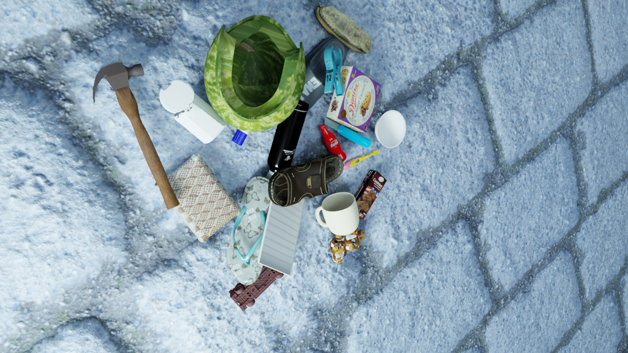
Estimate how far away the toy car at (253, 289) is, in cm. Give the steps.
Opposite edges: (240, 309), (279, 272)
Real size across the view ≈ 13.8 cm
Size in the image = √((279 - 240)² + (309 - 272)²) = 54 px
Focal length ≈ 450 px
Depth = focal length × real size / size in the image = 450 × 13.8 / 54 = 115.0 cm
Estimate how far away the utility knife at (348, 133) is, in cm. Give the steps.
Opposite edges: (324, 121), (370, 145)
Real size across the view ≈ 14.5 cm
Size in the image = √((370 - 324)² + (145 - 121)²) = 52 px
Depth = focal length × real size / size in the image = 450 × 14.5 / 52 = 125.5 cm
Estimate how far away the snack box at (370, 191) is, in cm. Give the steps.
Opposite edges: (384, 177), (359, 217)
Real size across the view ≈ 14.1 cm
Size in the image = √((384 - 359)² + (217 - 177)²) = 47 px
Depth = focal length × real size / size in the image = 450 × 14.1 / 47 = 135.0 cm
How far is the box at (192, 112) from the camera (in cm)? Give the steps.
Opposite edges: (167, 87), (216, 136)
Real size across the view ≈ 15.4 cm
Size in the image = √((216 - 167)² + (136 - 87)²) = 69 px
Depth = focal length × real size / size in the image = 450 × 15.4 / 69 = 100.4 cm
